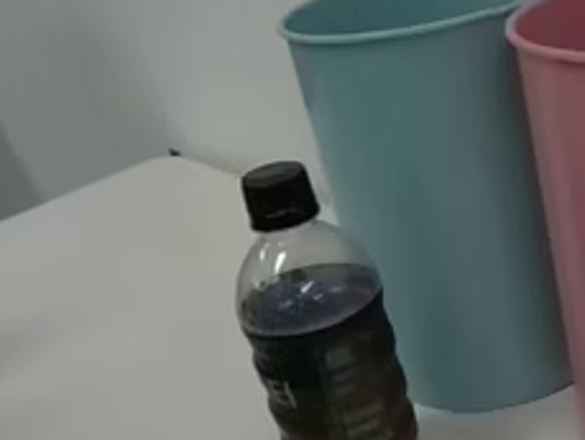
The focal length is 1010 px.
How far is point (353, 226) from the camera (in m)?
0.553
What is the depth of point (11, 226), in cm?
101.3
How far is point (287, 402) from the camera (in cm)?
46.9
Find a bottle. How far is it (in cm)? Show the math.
Pixel: (333, 385)
Opposite edges: (254, 364), (392, 327)
Apparent span = √((392 - 254)² + (364 - 327)²) = 143 px
True span ≈ 6.6 cm
Distance from the camera = focal length × true span / apparent span = 1010 × 6.6 / 143 = 46.6 cm
